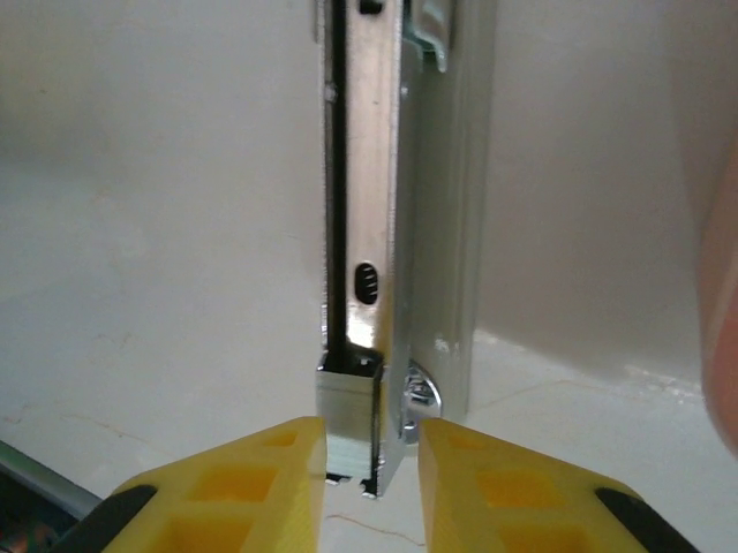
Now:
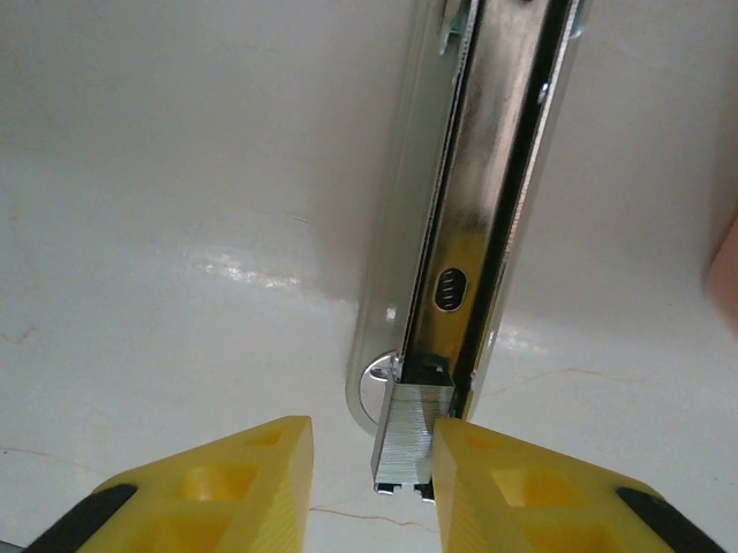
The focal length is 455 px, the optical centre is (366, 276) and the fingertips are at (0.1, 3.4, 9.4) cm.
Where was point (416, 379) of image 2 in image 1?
[341, 369]
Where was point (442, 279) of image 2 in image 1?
[360, 274]
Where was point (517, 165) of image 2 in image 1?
[398, 162]
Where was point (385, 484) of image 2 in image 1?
[333, 475]
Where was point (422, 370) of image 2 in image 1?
[354, 363]
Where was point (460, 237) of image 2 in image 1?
[365, 234]
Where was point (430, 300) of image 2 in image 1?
[351, 294]
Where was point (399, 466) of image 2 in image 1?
[347, 458]
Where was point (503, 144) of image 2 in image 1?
[383, 143]
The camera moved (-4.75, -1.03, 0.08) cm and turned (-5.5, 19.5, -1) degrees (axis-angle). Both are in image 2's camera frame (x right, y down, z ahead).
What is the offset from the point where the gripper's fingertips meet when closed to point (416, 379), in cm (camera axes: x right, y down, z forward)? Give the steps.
In image 1: (341, 369)
Lens distortion: small
Without the rotation = (341, 369) rotated by (5.5, -19.5, 1) degrees = (176, 328)
Shift in x = 176 − 416 = -240 px
Pixels from centre = 176 − 366 = -190 px
Depth = (focal length × move right − pixels from centre × move ahead) ÷ shift = (455 × (-4.75) − (-190) × 0.08) ÷ (-240) = (-2161.25 − (-15.2)) ÷ (-240) = -2146.05 ÷ (-240) = 8.9 cm
Right of the camera = (x − centre x) × depth ÷ focal length = (416 − 366) × 8.9 ÷ 455 = 1.0 cm
Down from the camera = (y − centre y) × depth ÷ focal length = (379 − 276) × 8.9 ÷ 455 = 2.0 cm
From the fingertips = (right, down, depth) − fingertips = (1.0, 2.0, 8.9) − (0.1, 3.4, 9.4) = (0.9, -1.4, -0.5) cm
Would closing now pinch that exact spot? maybe
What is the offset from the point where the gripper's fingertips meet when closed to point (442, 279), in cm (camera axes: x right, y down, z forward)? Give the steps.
In image 1: (360, 274)
Lens distortion: small
Without the rotation = (360, 274) rotated by (5.5, -19.5, 1) degrees = (198, 227)
Shift in x = 198 − 442 = -244 px
Pixels from centre = 198 − 366 = -168 px
Depth = (focal length × move right − pixels from centre × move ahead) ÷ shift = (455 × (-4.75) − (-168) × 0.08) ÷ (-244) = (-2161.25 − (-13.44)) ÷ (-244) = -2147.81 ÷ (-244) = 8.8 cm
Right of the camera = (x − centre x) × depth ÷ focal length = (442 − 366) × 8.8 ÷ 455 = 1.5 cm
Down from the camera = (y − centre y) × depth ÷ focal length = (279 − 276) × 8.8 ÷ 455 = 0.1 cm
From the fingertips = (right, down, depth) − fingertips = (1.5, 0.1, 8.8) − (0.1, 3.4, 9.4) = (1.4, -3.3, -0.6) cm
Would closing now pinch that exact spot? no
